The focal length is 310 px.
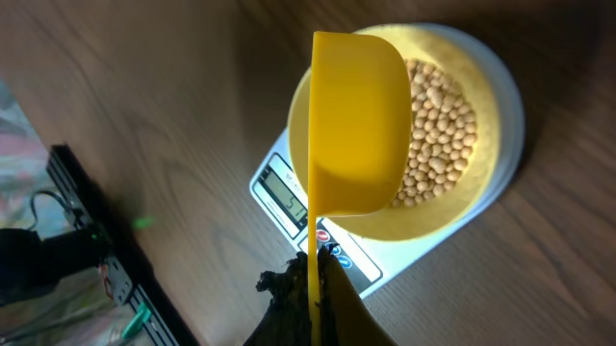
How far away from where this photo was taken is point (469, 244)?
23.2 cm

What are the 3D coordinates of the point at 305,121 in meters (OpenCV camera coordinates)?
(0.000, -0.033, 0.205)

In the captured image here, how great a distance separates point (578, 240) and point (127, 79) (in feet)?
1.661

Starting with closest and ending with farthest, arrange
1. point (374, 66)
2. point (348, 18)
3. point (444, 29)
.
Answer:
point (374, 66), point (444, 29), point (348, 18)

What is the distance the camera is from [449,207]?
17.3 cm

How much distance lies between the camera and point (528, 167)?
0.677 feet

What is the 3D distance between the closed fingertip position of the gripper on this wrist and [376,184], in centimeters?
3.8

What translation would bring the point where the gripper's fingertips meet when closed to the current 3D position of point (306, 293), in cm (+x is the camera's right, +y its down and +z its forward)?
(0.1, -0.5, -1.9)

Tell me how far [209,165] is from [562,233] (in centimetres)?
32.7

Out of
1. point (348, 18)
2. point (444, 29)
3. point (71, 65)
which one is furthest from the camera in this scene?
point (71, 65)

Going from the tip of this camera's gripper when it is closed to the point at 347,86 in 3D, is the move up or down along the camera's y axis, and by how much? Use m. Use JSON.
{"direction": "up", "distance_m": 0.061}

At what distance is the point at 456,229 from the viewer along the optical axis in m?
0.232

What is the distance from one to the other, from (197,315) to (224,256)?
0.114 m

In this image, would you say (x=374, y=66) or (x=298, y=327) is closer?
(x=298, y=327)

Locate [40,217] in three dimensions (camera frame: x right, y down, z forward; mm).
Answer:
(-446, 78, 522)

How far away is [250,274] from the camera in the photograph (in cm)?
35.4

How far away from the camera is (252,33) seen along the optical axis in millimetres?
307

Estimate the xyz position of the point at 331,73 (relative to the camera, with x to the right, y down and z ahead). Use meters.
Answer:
(0.008, -0.030, 0.095)

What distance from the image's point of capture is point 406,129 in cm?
10.1

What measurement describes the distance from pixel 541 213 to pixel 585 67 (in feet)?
0.307

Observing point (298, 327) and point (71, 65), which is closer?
point (298, 327)

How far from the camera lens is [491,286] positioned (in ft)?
0.748

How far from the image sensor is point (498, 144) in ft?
0.467

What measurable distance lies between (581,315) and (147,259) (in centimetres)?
49.0

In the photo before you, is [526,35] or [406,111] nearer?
[406,111]

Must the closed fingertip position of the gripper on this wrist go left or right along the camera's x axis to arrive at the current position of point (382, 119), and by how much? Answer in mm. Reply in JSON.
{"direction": "right", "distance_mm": 24}

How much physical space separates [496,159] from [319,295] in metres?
0.116
